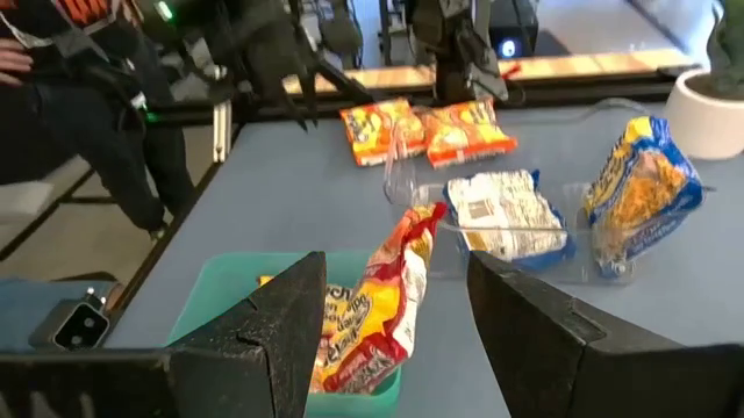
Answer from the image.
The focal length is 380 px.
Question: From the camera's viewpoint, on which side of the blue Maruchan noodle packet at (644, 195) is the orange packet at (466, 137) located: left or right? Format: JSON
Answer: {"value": "left"}

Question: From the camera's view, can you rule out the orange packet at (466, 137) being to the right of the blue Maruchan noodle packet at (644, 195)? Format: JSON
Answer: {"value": "yes"}

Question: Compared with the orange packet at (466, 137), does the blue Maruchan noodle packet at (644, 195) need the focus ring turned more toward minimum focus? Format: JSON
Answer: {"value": "yes"}

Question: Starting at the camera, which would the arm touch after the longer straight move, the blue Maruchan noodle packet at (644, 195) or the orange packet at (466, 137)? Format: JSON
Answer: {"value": "the orange packet"}

